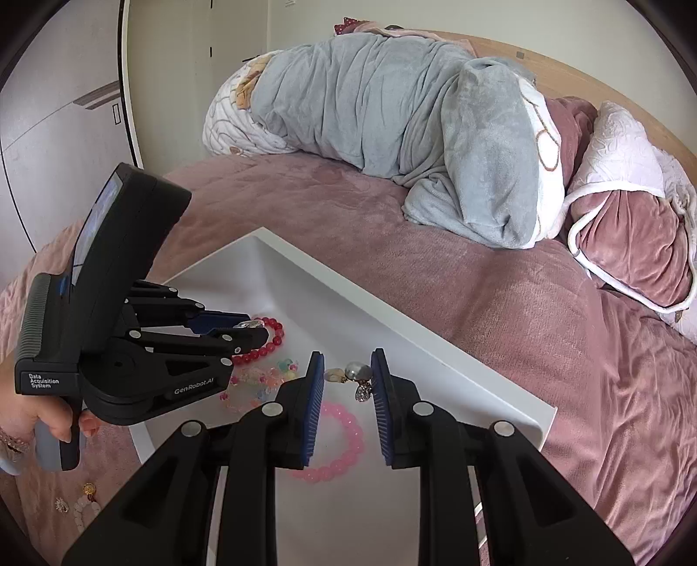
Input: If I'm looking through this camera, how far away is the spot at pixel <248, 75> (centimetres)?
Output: I'd say 59.0 cm.
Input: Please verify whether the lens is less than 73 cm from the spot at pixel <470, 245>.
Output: Yes
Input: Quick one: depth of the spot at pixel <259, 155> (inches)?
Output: Somewhere near 29.1 in.
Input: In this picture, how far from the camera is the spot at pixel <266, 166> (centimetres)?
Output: 67.5 cm, roughly.
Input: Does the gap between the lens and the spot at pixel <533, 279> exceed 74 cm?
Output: No
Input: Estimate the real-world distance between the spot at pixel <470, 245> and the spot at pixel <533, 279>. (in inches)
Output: roughly 4.8 in
